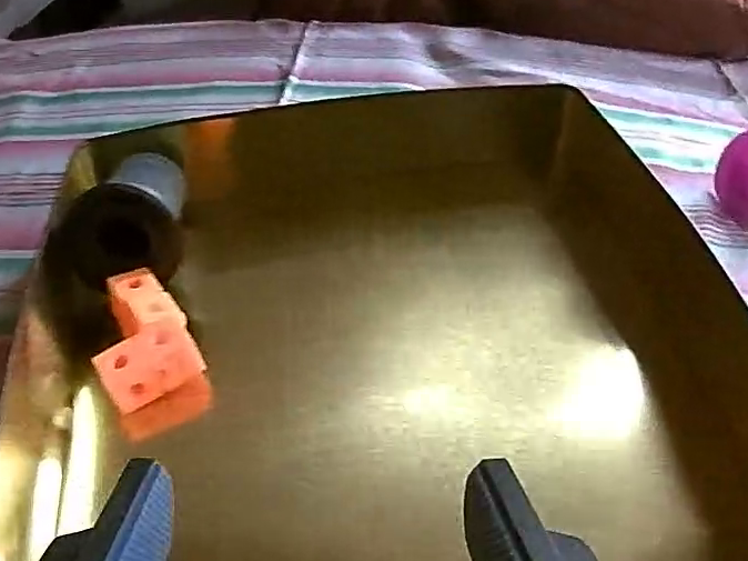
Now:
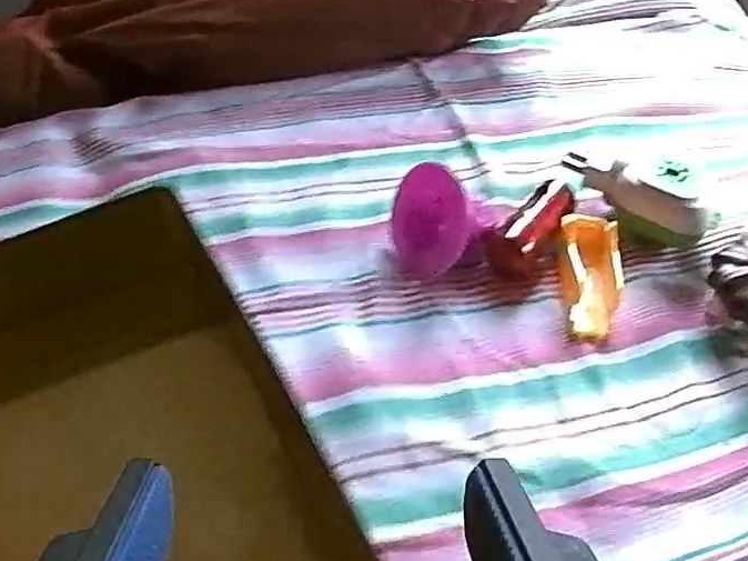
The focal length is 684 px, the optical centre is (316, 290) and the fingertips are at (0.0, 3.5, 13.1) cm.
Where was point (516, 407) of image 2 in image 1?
out of view
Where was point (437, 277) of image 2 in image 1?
out of view
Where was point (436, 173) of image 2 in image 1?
out of view
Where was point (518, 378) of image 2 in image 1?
out of view
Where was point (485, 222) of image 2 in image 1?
out of view
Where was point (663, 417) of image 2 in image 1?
out of view
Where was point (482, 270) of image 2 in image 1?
out of view
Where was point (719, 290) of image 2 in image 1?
out of view
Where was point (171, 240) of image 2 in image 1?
[560, 129]
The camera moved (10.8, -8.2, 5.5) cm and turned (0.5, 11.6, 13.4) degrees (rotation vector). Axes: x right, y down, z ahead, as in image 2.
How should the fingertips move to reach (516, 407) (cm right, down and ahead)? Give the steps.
Match in image 1: out of view, so can't triangulate
Estimated depth ≈ 28.4 cm
Right of the camera ≈ 8.6 cm
Down from the camera ≈ 5.0 cm
Offset = (right, down, depth) - fingertips = (8.6, 5.0, 28.4) - (0.0, 3.5, 13.1) = (8.6, 1.5, 15.3) cm
If I closed now, would that point be between the fingertips? no
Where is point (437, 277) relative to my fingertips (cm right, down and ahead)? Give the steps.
Match in image 1: out of view, so can't triangulate
Estimated depth ≈ 34.3 cm
Right of the camera = (x - centre x) × depth / focal length = (437 - 316) × 34.3 / 684 = 6.1 cm
Down from the camera = (y - centre y) × depth / focal length = (277 - 290) × 34.3 / 684 = -0.7 cm
Offset = (right, down, depth) - fingertips = (6.1, -0.7, 34.3) - (0.0, 3.5, 13.1) = (6.1, -4.2, 21.2) cm
If I closed now, would that point be between the fingertips? no
